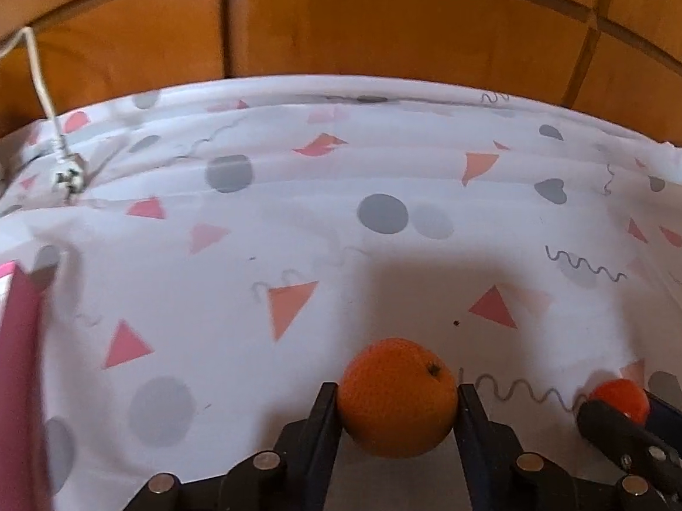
[request] What's the actual width across the orange at (397, 395) in m?
[reply] 0.036
[request] Please report the distance between the lens and the orange at (397, 395). (in m)
[reply] 0.096
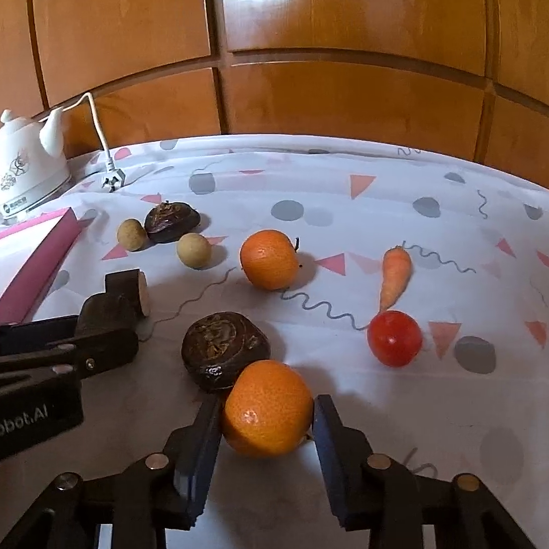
[request] What's the actual width across the close orange at (268, 403) in m?
[reply] 0.032
[request] Please report the distance between the lens and the red tomato at (394, 333). (in m)
[reply] 0.145
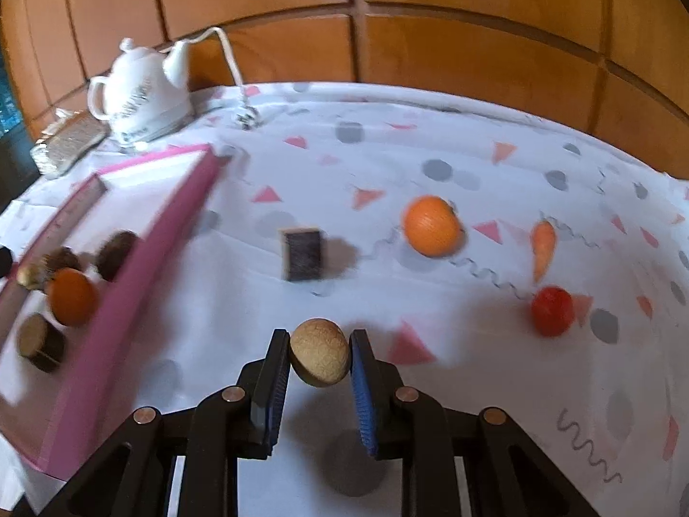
[request] What's the actual width across the tan ball at (318, 342) in m?
[reply] 0.022
[request] Please report the distance between the lens and the red tomato at (553, 312). (in m)
[reply] 0.124
